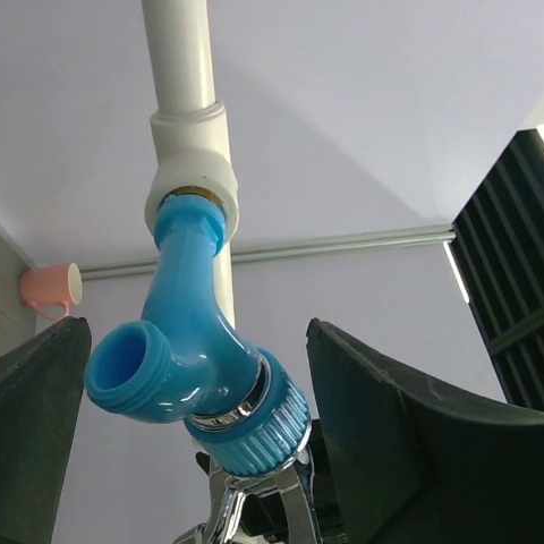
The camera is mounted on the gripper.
(1) Compared with the white tee socket located at x=193, y=159, does the blue faucet located at x=184, y=363 need the focus ring turned more toward infinity? Return JSON.
Solution: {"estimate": "no"}
(2) With a depth crop keeping only points farther than some threshold, which of the blue faucet located at x=184, y=363 or the white tee socket located at x=193, y=159 could be kept while the other is removed? Return JSON.
Solution: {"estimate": "the white tee socket"}
(3) Looking from the bottom of the picture upward, is the white tee socket located at x=193, y=159 seen later than the blue faucet located at x=184, y=363? Return JSON.
Solution: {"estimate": "yes"}
